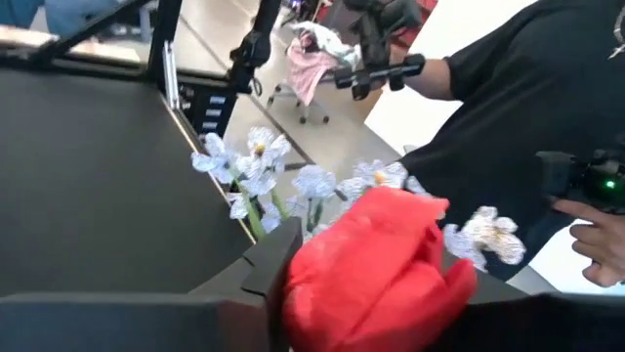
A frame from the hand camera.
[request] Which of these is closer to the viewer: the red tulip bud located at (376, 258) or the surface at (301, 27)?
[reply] red tulip bud located at (376, 258)
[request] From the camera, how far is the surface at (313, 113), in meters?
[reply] 3.289
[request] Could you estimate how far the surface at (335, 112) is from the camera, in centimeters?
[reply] 370.4
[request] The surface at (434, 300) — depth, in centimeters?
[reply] 6.2
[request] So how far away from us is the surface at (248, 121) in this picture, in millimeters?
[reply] 2728
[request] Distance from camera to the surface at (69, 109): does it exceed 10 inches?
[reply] yep
